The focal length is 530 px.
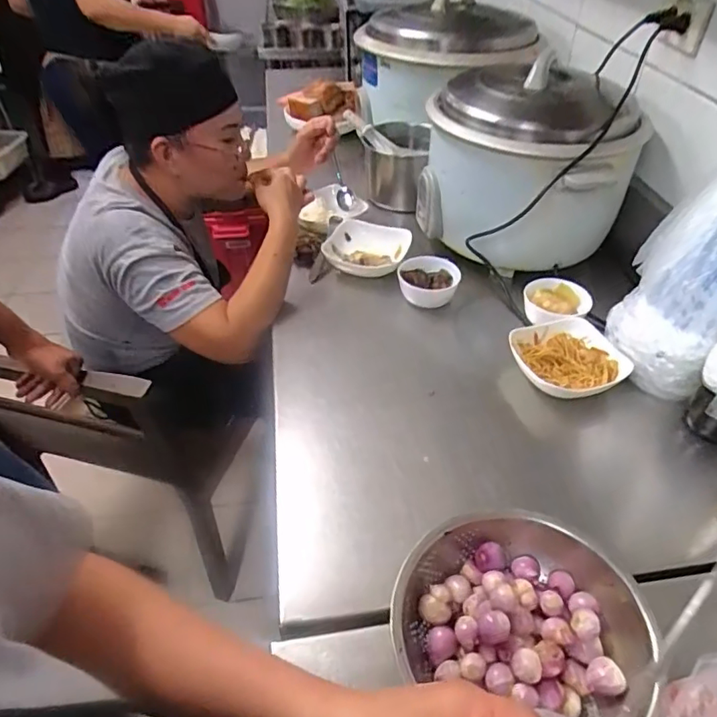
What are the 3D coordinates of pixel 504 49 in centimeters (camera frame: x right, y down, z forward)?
(34.4, -72.3, 128.1)

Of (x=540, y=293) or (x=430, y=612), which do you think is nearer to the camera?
(x=430, y=612)

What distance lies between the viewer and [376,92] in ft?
4.483

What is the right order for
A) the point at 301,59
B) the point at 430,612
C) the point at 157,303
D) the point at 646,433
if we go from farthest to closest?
the point at 301,59 → the point at 157,303 → the point at 646,433 → the point at 430,612

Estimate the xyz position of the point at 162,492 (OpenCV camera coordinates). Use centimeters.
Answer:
(-44.6, 30.9, 122.5)

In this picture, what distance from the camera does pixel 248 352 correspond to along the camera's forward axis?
0.947 m

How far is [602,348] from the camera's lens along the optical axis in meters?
0.808

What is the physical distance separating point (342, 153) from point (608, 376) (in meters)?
0.934

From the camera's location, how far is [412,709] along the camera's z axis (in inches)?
11.33

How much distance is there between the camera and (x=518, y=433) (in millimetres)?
710

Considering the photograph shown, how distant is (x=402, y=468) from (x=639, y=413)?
0.381 m

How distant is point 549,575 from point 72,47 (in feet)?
6.964

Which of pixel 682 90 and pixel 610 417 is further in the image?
pixel 682 90

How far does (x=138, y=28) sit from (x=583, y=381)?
1645mm

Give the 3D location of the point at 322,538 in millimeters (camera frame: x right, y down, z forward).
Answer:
(-40, 203, 589)

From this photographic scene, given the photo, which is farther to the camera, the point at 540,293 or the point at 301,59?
the point at 301,59

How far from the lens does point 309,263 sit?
41.49 inches

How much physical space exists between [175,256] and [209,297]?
0.082m

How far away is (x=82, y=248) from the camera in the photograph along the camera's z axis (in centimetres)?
87.9

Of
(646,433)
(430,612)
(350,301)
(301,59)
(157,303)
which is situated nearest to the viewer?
(430,612)

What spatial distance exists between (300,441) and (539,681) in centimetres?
37.7

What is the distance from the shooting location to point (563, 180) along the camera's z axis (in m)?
0.834

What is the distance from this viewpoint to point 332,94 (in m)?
1.525
